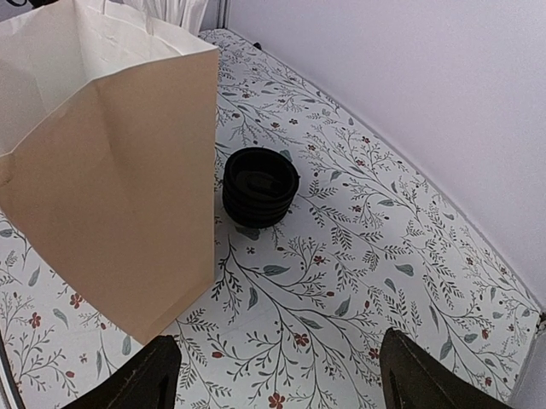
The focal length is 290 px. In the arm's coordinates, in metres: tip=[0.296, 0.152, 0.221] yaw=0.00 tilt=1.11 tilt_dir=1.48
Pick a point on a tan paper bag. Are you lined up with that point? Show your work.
Tan paper bag: pixel (108, 87)
Spot straight below the gripper: (241, 380)
Error right in the image ≈ -0.071 m
Error up in the image ≈ 0.075 m
Image right, in the arm's axes = (cos(yaw), sin(yaw)) = (cos(0.00), sin(0.00)) = (1.000, 0.000)
Image up, in the arm's axes = (-sin(yaw), cos(yaw)) = (0.000, 1.000)
Move = error right × image right + error up × image up = -0.071 × (1.000, 0.000) + 0.075 × (0.000, 1.000) = (-0.071, 0.075) m
Target = tip + move = (0.296, 0.152) + (-0.071, 0.075) = (0.225, 0.227) m
Length of the move = √((-0.071)² + 0.075²) = 0.103 m
Lined up (within 0.02 m)? 0.103 ≥ 0.02, so no
